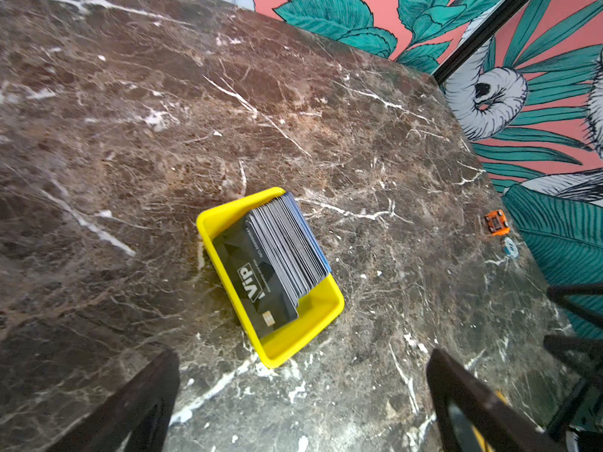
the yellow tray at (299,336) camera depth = 22.0 centimeters
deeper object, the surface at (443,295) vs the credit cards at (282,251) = the surface at (443,295)
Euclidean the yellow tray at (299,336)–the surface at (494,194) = 60.9 centimeters
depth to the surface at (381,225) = 37.6 centimeters
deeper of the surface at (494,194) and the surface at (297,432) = the surface at (494,194)
